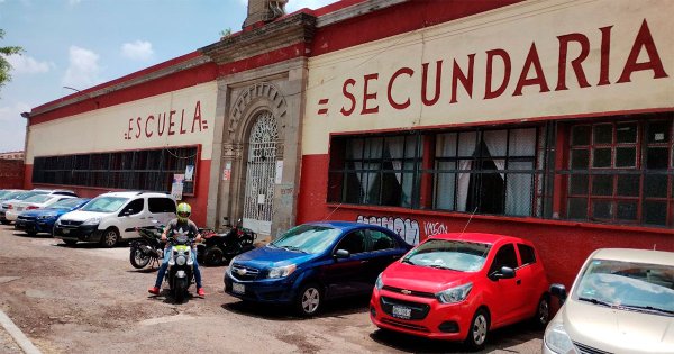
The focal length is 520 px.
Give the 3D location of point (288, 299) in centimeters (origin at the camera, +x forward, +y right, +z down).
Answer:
(823, -77, 194)

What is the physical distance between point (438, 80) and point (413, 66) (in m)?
0.89

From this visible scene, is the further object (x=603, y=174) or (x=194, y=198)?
(x=194, y=198)

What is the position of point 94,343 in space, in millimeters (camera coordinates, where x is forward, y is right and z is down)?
(6246, -2907, 1996)

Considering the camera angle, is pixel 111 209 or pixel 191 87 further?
pixel 191 87

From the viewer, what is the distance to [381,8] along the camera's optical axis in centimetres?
1336

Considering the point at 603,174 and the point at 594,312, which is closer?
the point at 594,312

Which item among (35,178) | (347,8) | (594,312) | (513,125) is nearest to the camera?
(594,312)

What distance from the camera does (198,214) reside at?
19.5 metres

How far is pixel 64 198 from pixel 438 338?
19.5 m

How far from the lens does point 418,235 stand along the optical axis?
1198 cm

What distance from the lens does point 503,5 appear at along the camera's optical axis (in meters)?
10.9

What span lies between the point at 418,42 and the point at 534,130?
3.61 metres

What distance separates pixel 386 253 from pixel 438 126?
3607 mm

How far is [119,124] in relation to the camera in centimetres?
2608

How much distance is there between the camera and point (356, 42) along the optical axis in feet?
46.4

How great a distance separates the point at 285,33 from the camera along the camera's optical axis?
1592cm

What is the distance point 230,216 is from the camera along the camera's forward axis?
1798cm

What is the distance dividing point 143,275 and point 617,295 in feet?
30.1

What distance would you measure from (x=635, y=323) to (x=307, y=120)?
11.3 metres

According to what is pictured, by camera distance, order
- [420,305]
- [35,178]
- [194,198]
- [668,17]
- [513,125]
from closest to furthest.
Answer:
[420,305]
[668,17]
[513,125]
[194,198]
[35,178]

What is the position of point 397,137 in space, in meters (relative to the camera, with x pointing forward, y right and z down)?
(13.39, 1.55, -1.01)

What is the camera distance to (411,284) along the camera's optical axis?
709 centimetres
